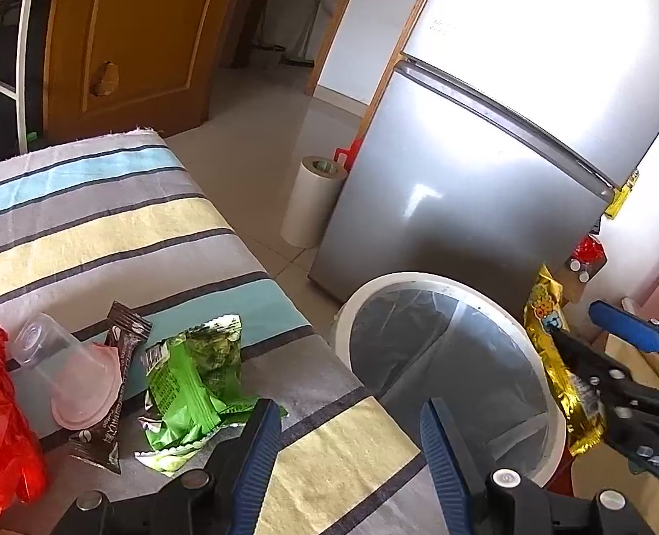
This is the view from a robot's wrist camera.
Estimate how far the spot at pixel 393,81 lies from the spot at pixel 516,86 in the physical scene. 0.226 m
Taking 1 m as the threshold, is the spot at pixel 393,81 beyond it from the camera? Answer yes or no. no
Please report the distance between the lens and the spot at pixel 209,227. 0.269 m
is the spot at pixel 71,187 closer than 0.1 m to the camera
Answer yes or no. no
